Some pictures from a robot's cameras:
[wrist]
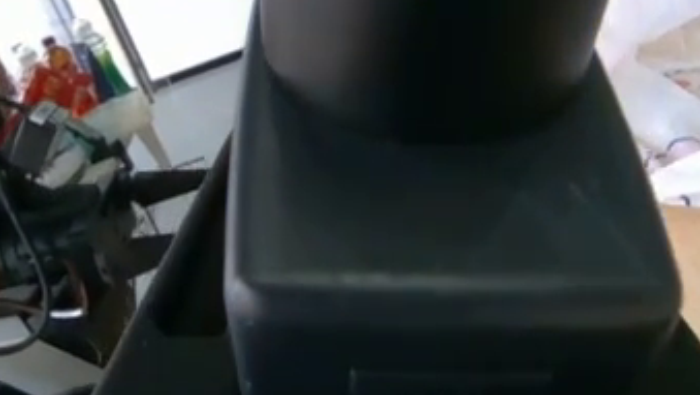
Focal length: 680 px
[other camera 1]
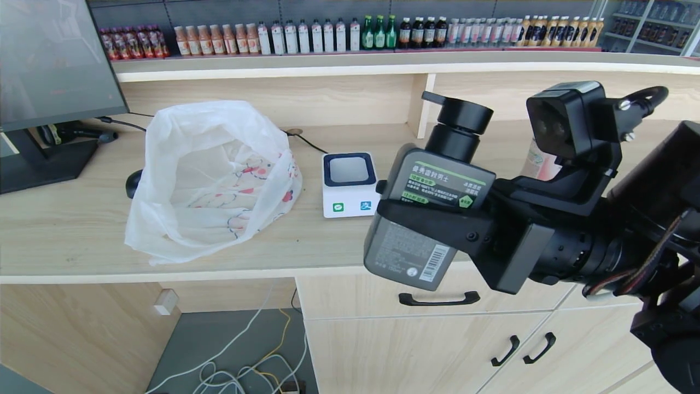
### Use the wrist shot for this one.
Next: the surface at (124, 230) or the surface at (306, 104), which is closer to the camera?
The surface at (306, 104)

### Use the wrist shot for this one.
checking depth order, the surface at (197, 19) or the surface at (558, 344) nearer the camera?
The surface at (558, 344)

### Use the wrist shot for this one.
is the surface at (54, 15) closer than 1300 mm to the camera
No

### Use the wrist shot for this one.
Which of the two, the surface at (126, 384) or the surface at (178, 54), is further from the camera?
The surface at (178, 54)

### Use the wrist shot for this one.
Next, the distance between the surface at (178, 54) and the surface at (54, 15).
About 612 mm

